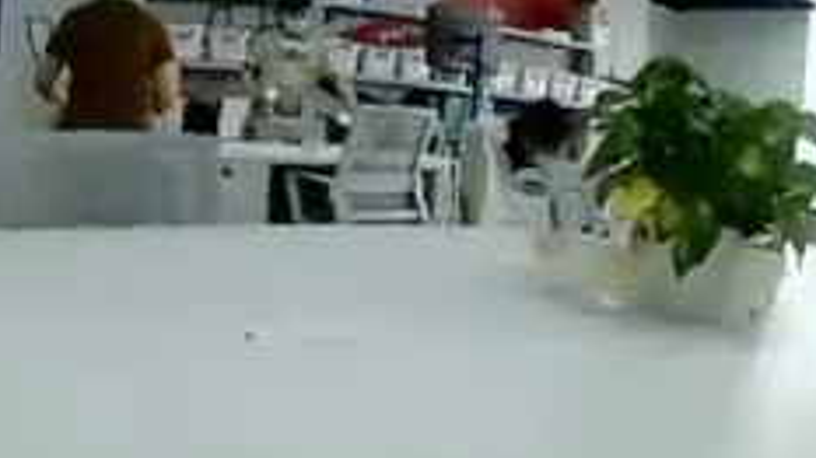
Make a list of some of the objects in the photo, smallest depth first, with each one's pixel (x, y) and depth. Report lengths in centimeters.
1. gray office chair: [379, 173], 321.2 cm
2. black computer monitor: [460, 43], 479.9 cm

